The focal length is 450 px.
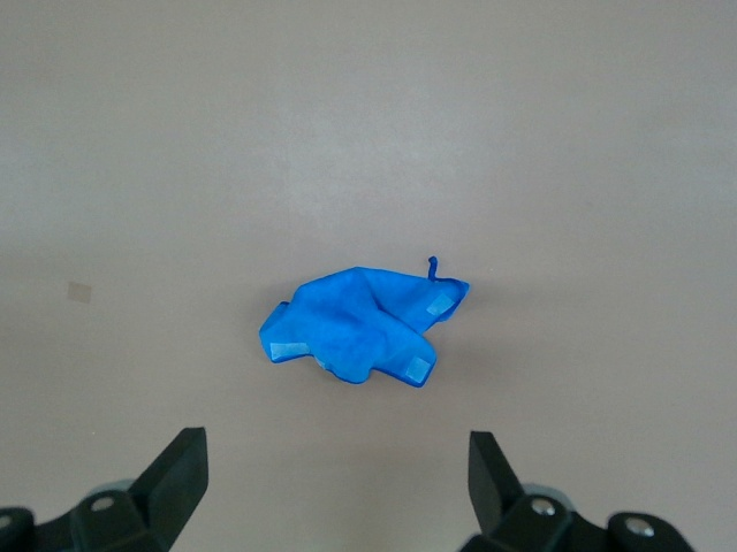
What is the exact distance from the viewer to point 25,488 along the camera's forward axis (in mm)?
609

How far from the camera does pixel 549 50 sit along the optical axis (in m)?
0.526

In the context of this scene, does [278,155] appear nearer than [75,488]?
Yes

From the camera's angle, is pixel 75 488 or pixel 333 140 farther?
pixel 75 488

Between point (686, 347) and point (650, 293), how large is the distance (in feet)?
0.287

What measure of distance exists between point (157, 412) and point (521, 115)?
0.603 meters

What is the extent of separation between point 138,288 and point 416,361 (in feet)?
1.210

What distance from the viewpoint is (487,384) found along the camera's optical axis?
580mm

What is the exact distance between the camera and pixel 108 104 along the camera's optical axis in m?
0.545

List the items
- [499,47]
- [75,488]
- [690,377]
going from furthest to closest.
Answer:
[75,488]
[690,377]
[499,47]

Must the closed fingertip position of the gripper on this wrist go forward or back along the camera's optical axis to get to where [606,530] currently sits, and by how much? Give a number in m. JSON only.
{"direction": "back", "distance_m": 0.063}

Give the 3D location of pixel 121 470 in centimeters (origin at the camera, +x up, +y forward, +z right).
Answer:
(-26.4, 60.3, -34.2)

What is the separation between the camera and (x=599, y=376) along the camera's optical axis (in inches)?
22.58

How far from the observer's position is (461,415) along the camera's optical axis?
0.586m

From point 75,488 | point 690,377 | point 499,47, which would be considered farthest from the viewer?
point 75,488

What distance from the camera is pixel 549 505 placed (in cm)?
10.2

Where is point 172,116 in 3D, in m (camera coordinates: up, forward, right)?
(0.199, 0.545, -0.246)

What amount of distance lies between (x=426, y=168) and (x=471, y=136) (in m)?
0.066

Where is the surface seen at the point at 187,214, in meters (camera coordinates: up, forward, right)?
(0.080, 0.560, -0.232)

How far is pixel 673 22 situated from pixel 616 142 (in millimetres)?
148

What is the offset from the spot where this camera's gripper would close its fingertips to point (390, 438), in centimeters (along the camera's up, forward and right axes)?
(-15.5, 42.9, 3.7)

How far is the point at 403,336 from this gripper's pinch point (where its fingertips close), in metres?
0.388

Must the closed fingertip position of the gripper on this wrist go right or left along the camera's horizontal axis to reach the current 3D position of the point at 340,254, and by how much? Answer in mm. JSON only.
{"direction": "left", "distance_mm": 29}

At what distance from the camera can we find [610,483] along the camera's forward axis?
0.590m

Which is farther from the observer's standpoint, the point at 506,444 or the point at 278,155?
the point at 506,444

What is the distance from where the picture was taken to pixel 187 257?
567mm

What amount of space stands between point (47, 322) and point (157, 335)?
0.146 meters
